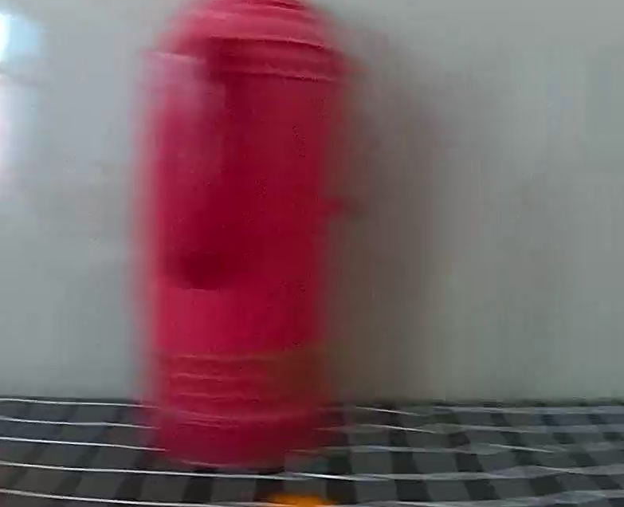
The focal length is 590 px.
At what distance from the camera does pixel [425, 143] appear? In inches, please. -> The depth is 20.0 inches.
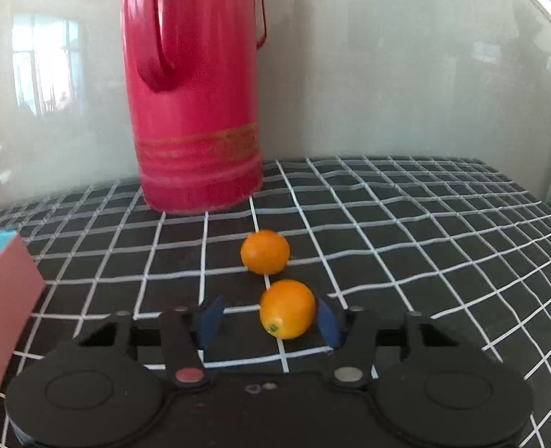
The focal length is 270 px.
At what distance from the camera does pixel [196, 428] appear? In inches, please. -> The depth is 1.6 inches.
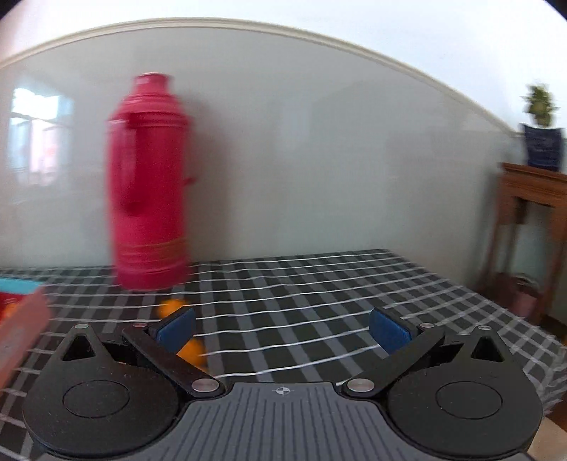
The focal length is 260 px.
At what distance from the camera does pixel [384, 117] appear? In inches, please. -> The depth is 23.6 inches.
